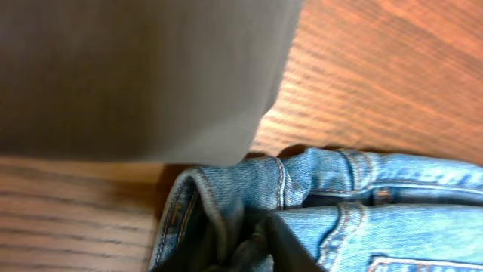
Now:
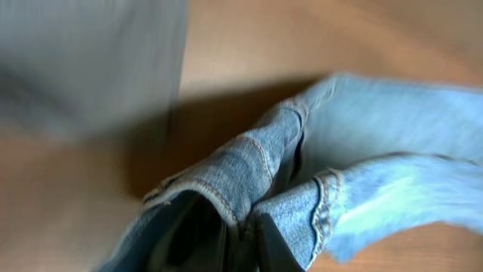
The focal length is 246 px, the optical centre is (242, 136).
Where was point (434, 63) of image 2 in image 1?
out of view
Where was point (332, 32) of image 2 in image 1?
out of view
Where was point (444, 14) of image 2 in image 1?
out of view
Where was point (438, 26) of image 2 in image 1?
out of view
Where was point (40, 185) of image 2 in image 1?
out of view
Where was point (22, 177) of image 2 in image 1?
out of view
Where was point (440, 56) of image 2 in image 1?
out of view
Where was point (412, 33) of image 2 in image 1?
out of view
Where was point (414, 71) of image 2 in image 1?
out of view
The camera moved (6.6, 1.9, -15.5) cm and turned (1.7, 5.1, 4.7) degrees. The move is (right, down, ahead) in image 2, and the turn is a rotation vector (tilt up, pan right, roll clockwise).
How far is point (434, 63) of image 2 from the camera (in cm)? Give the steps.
Same point in image 1: out of view, so can't triangulate
Estimated depth ≈ 40.5 cm
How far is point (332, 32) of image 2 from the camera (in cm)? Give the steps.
Same point in image 1: out of view, so can't triangulate
Estimated depth ≈ 32.2 cm
